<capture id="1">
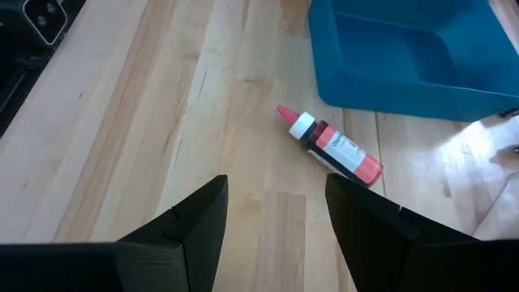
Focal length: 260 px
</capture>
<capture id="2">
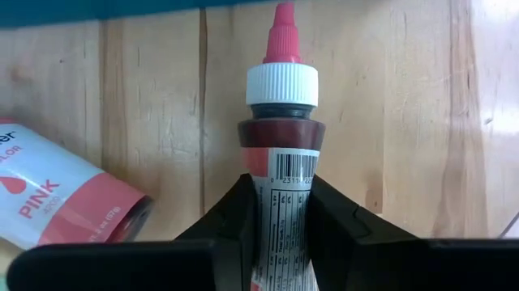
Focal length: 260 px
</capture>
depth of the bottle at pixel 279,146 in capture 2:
83 millimetres.
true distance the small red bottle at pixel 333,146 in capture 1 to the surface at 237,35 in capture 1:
185 millimetres.
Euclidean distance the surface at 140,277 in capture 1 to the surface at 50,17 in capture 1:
309 millimetres.
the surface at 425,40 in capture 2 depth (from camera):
123 millimetres.
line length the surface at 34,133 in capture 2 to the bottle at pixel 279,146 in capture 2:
92 millimetres.
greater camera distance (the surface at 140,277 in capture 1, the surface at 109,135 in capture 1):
The surface at 109,135 in capture 1.
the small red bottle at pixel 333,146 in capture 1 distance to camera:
250 millimetres.
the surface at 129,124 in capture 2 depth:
114 millimetres.
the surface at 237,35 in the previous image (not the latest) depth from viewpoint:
329 millimetres.
